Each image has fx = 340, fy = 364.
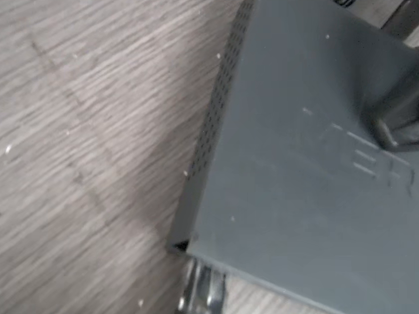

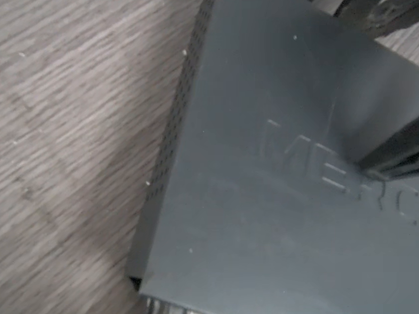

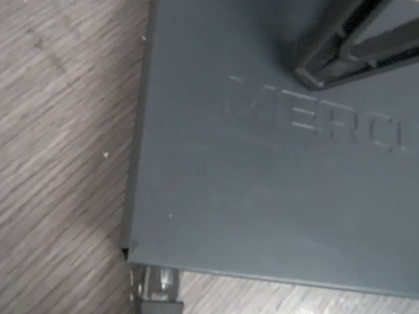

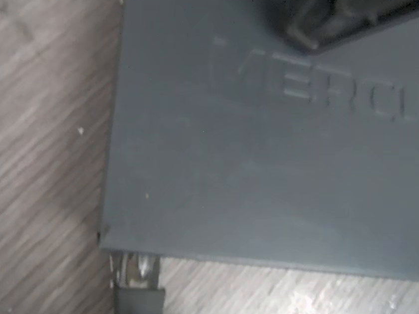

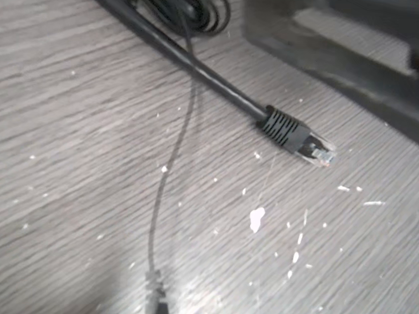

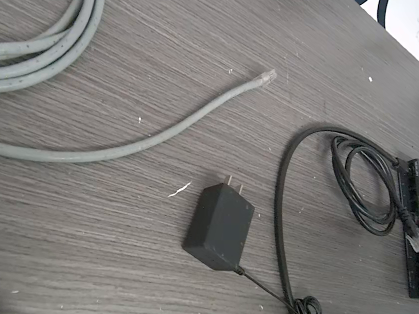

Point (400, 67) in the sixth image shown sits 58 cm from the camera.
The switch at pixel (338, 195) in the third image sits 12 cm from the camera.
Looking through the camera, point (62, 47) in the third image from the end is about 11 cm away.
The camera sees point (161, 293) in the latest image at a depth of 22 cm.
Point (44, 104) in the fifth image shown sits 11 cm from the camera.
